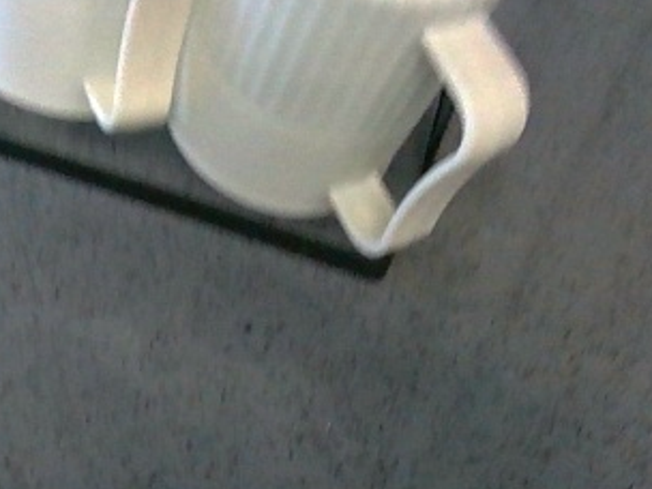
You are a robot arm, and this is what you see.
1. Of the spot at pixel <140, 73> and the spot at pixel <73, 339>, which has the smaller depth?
The spot at pixel <140, 73>, it seems.
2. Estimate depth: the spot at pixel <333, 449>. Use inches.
Maybe 11.0 inches.
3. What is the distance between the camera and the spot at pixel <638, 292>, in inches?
It's about 12.9 inches away.
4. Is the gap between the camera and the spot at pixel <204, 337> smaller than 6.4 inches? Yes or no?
no
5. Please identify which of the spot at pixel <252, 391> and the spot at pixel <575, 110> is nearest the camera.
The spot at pixel <252, 391> is closer.
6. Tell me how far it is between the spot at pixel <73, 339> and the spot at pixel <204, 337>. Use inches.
Estimated: 1.9 inches.
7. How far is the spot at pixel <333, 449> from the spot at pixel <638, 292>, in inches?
Somewhere around 5.1 inches.
